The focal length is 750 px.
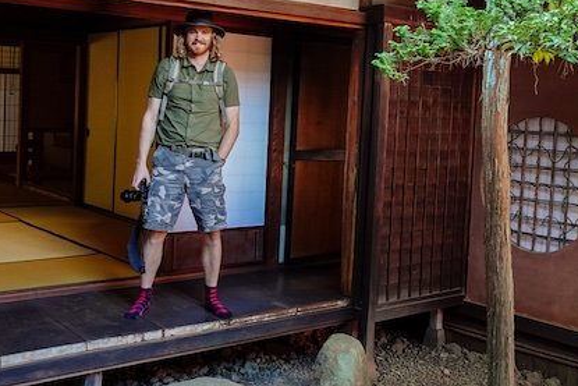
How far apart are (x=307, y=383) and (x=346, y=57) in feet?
11.2

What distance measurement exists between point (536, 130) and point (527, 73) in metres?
0.50

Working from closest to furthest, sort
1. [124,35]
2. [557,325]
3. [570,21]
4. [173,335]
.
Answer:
[570,21], [173,335], [557,325], [124,35]

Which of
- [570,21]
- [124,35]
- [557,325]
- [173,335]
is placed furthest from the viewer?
[124,35]

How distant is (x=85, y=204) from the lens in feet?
31.2

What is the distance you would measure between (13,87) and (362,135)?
24.6ft

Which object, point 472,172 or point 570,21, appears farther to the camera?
point 472,172

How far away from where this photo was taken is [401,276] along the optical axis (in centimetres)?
639

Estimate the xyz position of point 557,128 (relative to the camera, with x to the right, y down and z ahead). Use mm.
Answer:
(2280, -546, 6159)

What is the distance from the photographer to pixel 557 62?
6071 millimetres

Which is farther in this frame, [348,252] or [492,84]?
[348,252]

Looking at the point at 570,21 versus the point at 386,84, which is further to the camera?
the point at 386,84

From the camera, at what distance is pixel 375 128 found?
5.98m

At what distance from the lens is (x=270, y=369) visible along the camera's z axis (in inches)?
233

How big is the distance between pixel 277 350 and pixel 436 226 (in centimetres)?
175

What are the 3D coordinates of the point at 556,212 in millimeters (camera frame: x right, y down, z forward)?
(2257, 158, 6179)

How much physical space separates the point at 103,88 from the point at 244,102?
2.63 m

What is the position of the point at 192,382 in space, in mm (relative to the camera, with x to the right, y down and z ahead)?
(-586, 1165, 4789)

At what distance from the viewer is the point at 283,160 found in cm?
725

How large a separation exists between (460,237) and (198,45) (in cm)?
310

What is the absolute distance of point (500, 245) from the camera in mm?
4206

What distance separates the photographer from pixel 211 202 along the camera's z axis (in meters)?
5.34

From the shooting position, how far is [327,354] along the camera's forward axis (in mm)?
5610
